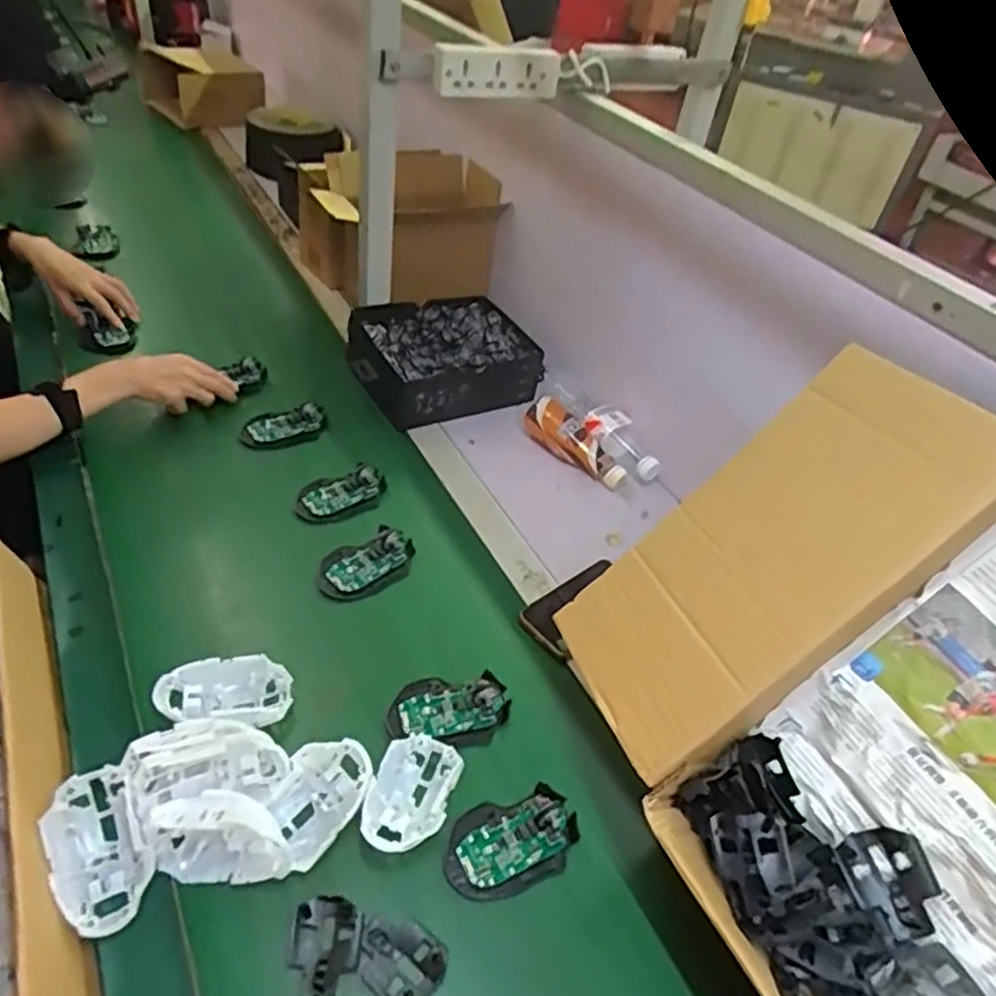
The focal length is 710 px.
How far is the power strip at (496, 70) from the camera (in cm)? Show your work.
Endpoints: (432, 70), (560, 73)
Actual span ≈ 15.7 cm
Span in the image = √((560 - 432)² + (73 - 70)²) = 128 px
Depth = focal length × actual span / span in the image = 710 × 15.7 / 128 = 87.1 cm
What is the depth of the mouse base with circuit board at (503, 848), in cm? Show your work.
Endpoints: (443, 871), (578, 821)
Actual span ≈ 12.0 cm
Span in the image = √((578 - 443)² + (871 - 821)²) = 144 px
Depth = focal length × actual span / span in the image = 710 × 12.0 / 144 = 59.2 cm
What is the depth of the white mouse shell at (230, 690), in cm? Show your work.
Endpoints: (151, 692), (292, 692)
Actual span ≈ 12.7 cm
Span in the image = 292 - 151 = 141 px
Depth = focal length × actual span / span in the image = 710 × 12.7 / 141 = 64.0 cm
